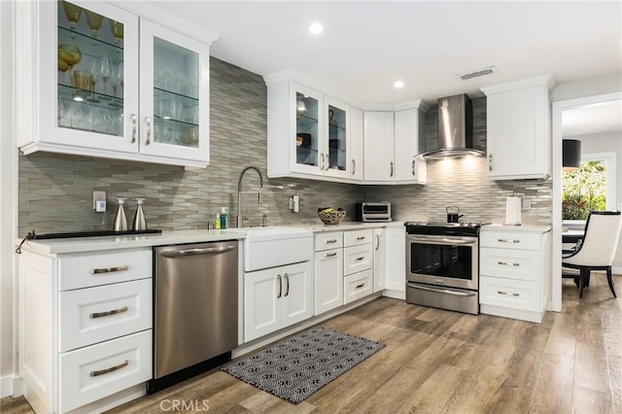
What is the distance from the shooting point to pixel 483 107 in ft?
14.0

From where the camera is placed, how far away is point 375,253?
162 inches

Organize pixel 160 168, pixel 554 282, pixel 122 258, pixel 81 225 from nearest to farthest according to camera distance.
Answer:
pixel 122 258
pixel 81 225
pixel 160 168
pixel 554 282

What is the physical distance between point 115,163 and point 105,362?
1.25 m

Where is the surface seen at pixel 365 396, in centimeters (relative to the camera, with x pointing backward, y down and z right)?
(-209, 107, 31)

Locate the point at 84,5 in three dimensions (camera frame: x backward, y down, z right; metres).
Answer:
(-2.05, -1.12, -1.26)

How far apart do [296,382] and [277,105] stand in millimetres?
2417

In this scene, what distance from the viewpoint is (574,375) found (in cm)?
232

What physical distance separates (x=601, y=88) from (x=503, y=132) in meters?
0.94

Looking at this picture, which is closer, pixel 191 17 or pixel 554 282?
pixel 191 17

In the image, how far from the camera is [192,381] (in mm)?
2236

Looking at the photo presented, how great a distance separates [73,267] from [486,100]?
4.19 m

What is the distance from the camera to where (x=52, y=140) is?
1925 mm

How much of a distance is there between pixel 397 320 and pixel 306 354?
3.84 feet

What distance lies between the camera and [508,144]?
150 inches

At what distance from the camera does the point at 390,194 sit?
4.92m

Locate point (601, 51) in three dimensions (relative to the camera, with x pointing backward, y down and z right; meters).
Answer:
(-3.01, -1.27, 2.36)

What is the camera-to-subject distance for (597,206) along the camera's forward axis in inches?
259

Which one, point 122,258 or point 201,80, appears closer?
point 122,258

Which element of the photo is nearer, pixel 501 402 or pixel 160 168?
pixel 501 402

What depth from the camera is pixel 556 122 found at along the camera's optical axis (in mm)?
3783

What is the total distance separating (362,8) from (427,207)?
283 cm

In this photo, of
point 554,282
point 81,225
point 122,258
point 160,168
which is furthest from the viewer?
point 554,282
